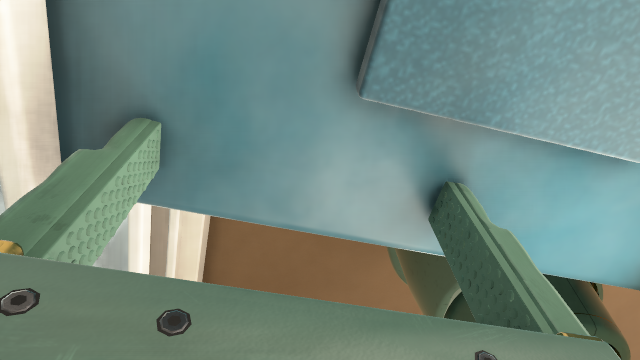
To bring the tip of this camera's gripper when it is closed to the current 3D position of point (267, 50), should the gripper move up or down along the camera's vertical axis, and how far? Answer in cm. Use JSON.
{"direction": "up", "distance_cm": 4.1}

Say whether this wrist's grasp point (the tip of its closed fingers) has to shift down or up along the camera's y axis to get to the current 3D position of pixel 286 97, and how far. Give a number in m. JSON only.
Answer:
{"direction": "up", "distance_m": 0.027}

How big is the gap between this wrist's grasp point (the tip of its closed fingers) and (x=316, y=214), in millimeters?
20

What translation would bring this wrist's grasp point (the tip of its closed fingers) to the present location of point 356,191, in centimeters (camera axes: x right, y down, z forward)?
(2.1, 0.7, 0.5)

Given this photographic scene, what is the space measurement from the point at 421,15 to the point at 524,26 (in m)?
0.032

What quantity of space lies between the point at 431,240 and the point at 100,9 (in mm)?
152

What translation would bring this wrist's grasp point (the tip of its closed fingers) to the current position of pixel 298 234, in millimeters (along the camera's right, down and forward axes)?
(-66, 182, 1123)

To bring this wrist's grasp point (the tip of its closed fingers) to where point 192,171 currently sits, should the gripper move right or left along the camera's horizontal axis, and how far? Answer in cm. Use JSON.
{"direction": "left", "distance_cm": 4.4}

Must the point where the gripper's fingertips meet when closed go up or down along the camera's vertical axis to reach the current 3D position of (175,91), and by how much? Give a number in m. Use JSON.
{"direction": "up", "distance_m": 0.029}

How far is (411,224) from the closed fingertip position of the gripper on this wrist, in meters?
0.052

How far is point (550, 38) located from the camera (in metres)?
0.118

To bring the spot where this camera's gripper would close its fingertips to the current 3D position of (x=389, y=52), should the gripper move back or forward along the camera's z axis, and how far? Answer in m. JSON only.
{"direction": "back", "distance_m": 0.034}

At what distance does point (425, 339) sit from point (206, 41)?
0.110 meters

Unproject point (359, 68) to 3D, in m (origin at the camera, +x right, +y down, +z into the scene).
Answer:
(0.014, -0.038, 0.133)

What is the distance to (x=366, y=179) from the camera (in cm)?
15.5

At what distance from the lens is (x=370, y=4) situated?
4.83 inches

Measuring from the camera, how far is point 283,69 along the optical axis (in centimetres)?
13.2

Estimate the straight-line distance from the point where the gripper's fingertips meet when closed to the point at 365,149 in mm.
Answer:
25

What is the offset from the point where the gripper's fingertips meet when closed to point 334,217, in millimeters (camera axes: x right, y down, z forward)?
(12, 18, 12)

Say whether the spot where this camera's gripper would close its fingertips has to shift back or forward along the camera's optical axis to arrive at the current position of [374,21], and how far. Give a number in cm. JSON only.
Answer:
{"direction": "back", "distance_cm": 2.9}
